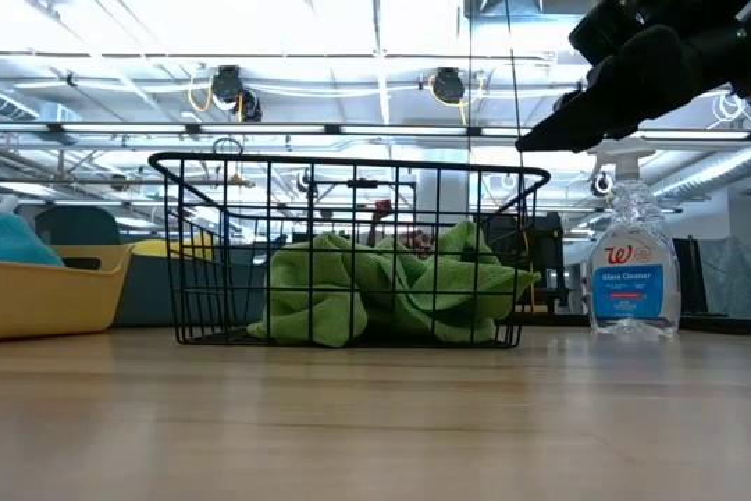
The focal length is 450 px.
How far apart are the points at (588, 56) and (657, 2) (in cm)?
6.9
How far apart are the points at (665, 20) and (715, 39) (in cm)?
4.9
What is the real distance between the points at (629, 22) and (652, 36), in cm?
6.1
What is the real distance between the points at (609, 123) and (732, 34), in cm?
14.0
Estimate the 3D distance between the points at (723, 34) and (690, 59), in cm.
3.7
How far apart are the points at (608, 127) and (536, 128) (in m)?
0.056
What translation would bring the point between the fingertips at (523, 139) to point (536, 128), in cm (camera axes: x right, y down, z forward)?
0.1, -0.1, -3.3
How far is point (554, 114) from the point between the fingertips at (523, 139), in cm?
4.2
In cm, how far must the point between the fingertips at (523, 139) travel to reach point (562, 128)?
4.4
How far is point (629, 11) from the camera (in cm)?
37.0
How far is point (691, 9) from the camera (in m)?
0.402
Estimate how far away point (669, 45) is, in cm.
32.1
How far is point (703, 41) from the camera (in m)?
0.386
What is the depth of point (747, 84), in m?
0.407
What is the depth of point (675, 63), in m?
0.321
